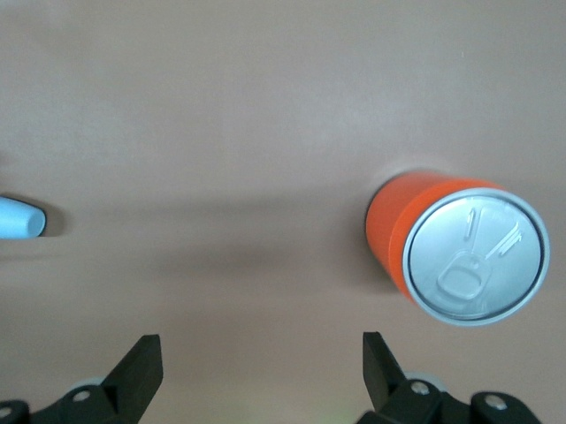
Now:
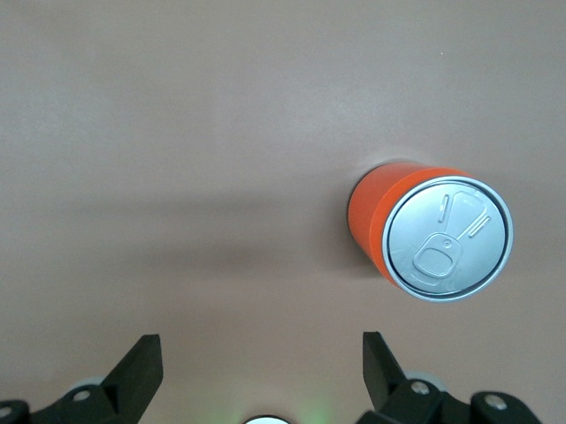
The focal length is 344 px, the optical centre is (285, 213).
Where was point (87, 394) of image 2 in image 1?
on the gripper
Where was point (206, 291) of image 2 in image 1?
[220, 308]
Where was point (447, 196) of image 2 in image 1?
[473, 211]
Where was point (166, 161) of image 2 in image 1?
[177, 175]
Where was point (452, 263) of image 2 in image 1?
[481, 284]
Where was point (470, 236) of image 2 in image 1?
[501, 254]
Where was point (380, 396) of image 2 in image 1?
on the gripper
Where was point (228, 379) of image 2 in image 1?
[244, 398]
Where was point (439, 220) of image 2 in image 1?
[466, 237]
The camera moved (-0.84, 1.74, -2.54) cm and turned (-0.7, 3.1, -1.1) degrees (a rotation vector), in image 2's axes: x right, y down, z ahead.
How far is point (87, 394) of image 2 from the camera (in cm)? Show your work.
Match in image 1: it moves with the camera, so can't triangulate
Estimated depth: about 10.5 cm
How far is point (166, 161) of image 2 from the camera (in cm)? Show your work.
Match in image 1: (177, 175)
Lens distortion: small
With the camera's turn undone = (177, 175) rotated by (0.7, -3.1, 1.1) degrees = (157, 168)
Shift in x = 157 - 166 = -9 px, too small to triangulate
Estimated depth: about 61.8 cm
